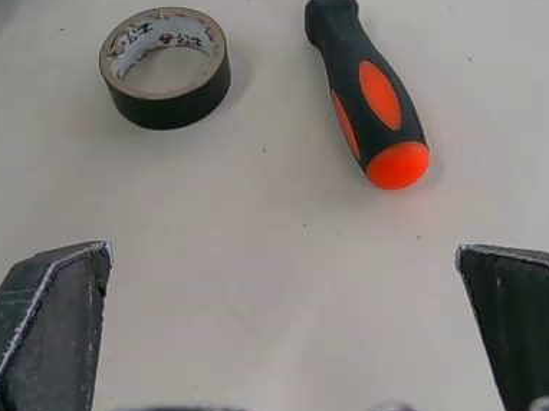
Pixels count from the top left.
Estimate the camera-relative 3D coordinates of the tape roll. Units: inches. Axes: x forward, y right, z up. (9.5, -1.5, 3.5)
